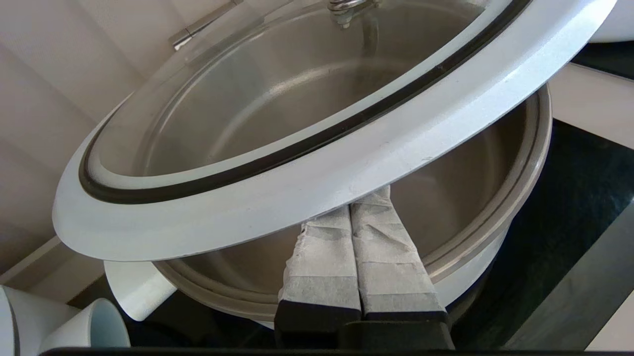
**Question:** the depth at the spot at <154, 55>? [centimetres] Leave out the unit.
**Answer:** 37.9

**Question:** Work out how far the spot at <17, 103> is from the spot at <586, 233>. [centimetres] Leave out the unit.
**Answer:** 54.6

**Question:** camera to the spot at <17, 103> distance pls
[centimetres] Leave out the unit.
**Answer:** 32.7

